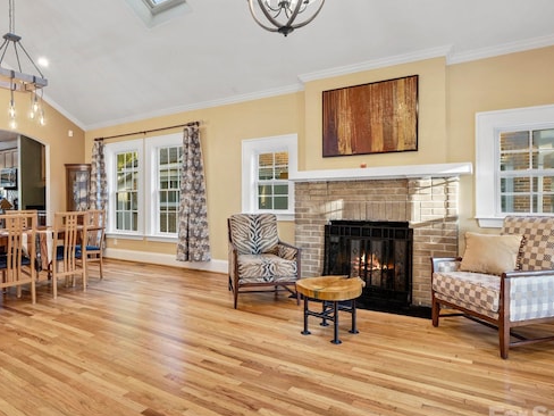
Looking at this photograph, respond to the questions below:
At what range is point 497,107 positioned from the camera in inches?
165

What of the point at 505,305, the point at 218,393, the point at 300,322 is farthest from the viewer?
the point at 300,322

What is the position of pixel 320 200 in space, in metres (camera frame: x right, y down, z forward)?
(0.55, -0.10, 4.90)

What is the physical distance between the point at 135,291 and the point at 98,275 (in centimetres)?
136

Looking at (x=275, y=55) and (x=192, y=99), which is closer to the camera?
(x=275, y=55)

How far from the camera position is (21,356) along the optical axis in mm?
2654

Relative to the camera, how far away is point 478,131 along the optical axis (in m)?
4.26

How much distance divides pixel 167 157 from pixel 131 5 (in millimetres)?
2682

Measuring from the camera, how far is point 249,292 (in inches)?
170

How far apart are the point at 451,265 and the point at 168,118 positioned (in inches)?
196

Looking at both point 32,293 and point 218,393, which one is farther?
point 32,293

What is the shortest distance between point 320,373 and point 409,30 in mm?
3566

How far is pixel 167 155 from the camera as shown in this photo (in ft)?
21.8

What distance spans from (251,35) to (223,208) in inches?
103

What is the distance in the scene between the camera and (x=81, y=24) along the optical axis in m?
4.90

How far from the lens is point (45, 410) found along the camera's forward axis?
6.55 feet

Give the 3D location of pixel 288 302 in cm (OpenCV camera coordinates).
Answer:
(12, 109, 434)

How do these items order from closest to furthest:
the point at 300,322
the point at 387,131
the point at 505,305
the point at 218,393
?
1. the point at 218,393
2. the point at 505,305
3. the point at 300,322
4. the point at 387,131

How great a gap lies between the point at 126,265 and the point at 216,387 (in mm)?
4794

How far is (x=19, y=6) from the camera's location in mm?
4803

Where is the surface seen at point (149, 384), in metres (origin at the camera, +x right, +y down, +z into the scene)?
(-0.81, 1.12, 2.32)

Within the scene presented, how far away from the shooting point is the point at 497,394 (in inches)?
94.0
